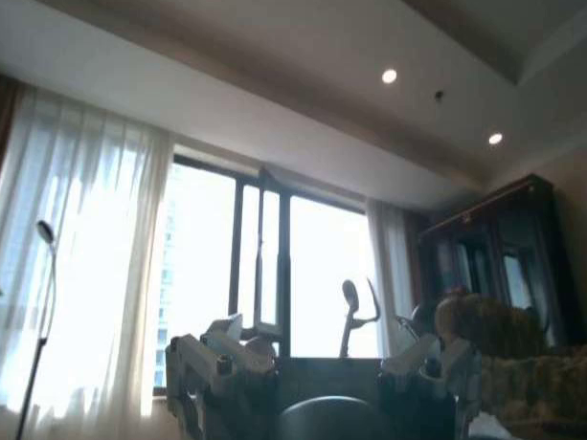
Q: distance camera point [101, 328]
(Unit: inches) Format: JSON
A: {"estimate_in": 98.6}
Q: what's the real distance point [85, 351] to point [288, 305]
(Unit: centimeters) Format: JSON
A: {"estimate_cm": 189.3}
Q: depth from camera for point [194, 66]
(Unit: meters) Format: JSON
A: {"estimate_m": 2.361}
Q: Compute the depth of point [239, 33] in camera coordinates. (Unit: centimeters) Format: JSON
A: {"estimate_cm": 235.4}
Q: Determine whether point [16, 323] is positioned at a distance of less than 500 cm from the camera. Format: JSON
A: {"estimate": true}
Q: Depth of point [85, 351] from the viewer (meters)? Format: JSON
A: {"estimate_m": 2.421}
